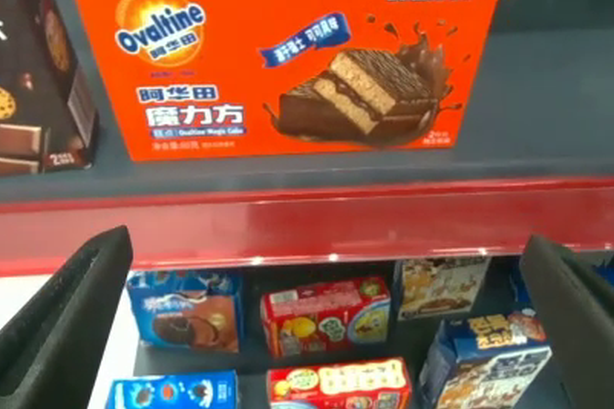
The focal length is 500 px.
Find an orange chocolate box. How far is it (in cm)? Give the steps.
Pixel: (328, 399)
Edge pixels: (271, 403), (411, 390)
Size in the image = √((411 - 271)² + (403 - 390)²) = 141 px
True size ≈ 14.0 cm
Depth = focal length × true size / size in the image = 500 × 14.0 / 141 = 49.6 cm
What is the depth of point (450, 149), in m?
0.24
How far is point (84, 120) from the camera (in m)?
0.24
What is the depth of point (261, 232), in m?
0.24
